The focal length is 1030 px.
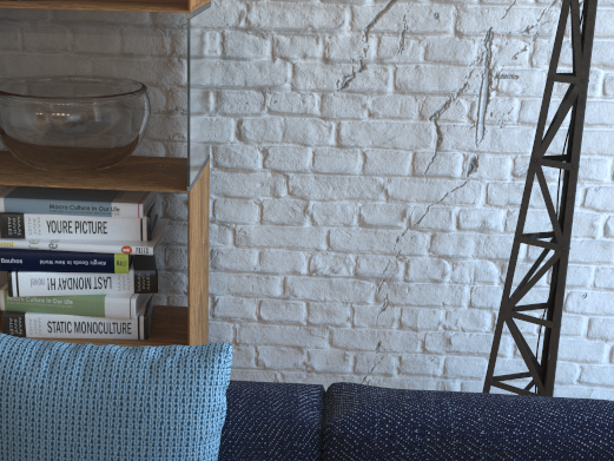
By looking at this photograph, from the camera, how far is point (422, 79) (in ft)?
9.10

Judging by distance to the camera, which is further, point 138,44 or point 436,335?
point 436,335

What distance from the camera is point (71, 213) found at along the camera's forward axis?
2558mm

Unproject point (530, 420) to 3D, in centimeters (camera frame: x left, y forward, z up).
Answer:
(-43, 198, -37)

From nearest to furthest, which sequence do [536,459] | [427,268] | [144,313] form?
[536,459], [144,313], [427,268]

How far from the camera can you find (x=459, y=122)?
280 cm

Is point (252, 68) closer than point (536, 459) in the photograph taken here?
No

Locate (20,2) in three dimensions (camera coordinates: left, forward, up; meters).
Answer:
(0.65, 2.37, 0.51)

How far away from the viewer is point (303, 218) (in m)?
2.88

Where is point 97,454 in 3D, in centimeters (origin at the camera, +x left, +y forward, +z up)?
(38, 180, -40)

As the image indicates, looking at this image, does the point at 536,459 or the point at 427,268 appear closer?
the point at 536,459

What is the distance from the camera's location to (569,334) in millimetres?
2949

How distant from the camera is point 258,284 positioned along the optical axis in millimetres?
2942

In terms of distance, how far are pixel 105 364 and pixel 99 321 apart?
80 cm

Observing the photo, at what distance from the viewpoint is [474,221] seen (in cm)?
287

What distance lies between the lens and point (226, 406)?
201 centimetres

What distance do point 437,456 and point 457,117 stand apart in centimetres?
112

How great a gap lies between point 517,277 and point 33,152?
1.35 m

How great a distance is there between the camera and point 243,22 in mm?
2750

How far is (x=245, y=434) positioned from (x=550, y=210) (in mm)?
946

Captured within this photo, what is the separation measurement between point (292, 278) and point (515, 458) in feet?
3.69

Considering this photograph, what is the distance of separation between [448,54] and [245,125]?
1.82 feet

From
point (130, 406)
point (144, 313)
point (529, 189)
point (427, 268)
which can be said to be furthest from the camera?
point (427, 268)
